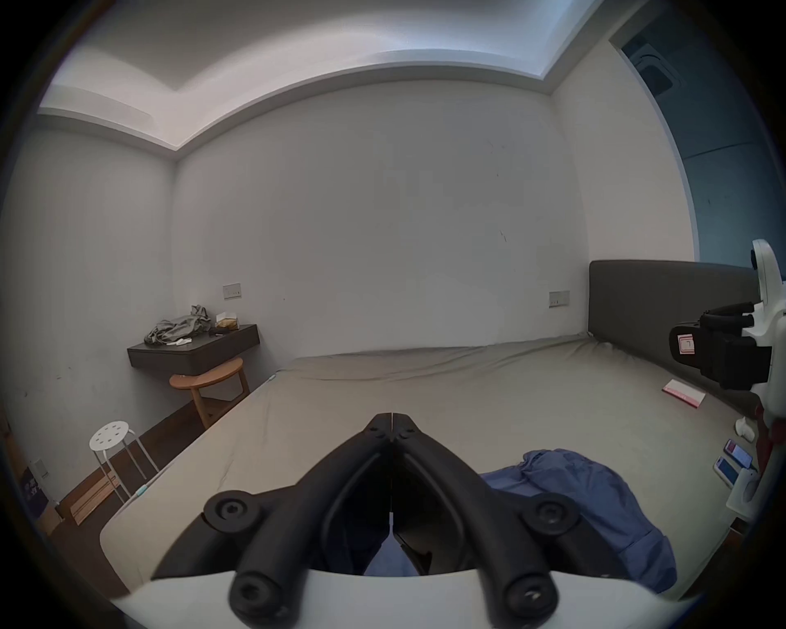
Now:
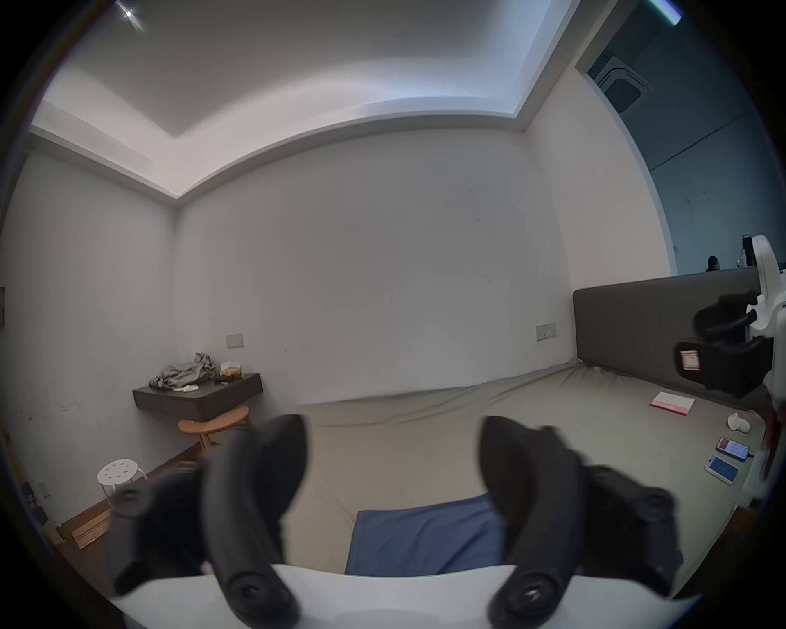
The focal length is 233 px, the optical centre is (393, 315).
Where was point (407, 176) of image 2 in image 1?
[423, 123]
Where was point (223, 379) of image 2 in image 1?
[218, 331]
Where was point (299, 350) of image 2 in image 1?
[298, 300]
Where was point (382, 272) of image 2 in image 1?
[390, 219]
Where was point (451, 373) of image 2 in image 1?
[457, 332]
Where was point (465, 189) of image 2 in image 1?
[484, 142]
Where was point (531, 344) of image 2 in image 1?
[542, 310]
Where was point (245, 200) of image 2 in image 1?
[247, 146]
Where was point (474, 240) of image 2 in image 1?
[491, 194]
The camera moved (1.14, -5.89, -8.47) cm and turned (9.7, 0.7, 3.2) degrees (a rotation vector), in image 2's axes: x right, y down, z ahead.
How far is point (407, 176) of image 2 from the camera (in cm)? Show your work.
Same point in image 1: (423, 123)
Lens distortion: too large to triangulate
Estimated depth ~ 140.2 cm
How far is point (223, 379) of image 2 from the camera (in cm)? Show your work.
Same point in image 1: (218, 331)
Lens distortion: too large to triangulate
Estimated depth ~ 121.1 cm
